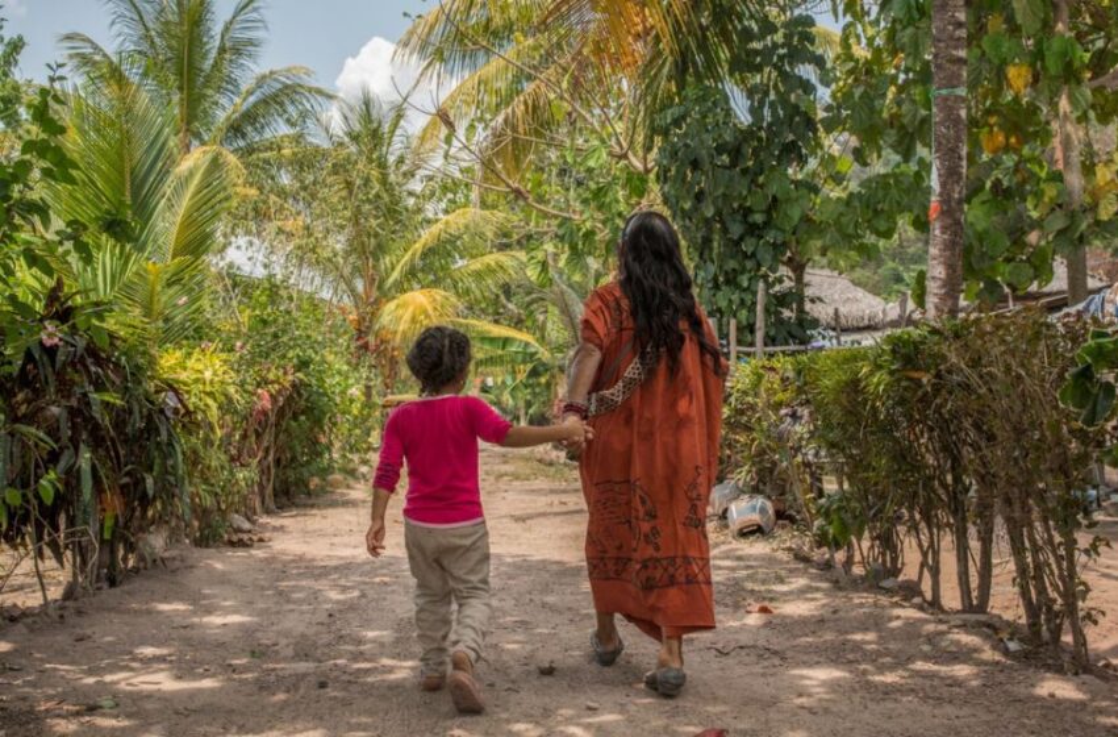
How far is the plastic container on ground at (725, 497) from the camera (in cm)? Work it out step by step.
Edge pixels: (736, 482), (708, 514)
Physical size ≈ 34.5 cm
Size in pixels = sqrt((736 - 708)^2 + (514 - 482)^2) = 43 px
Focal length ≈ 1190 px
Distance = focal length * physical size / size in pixels = 1190 * 34.5 / 43 = 954.8 cm
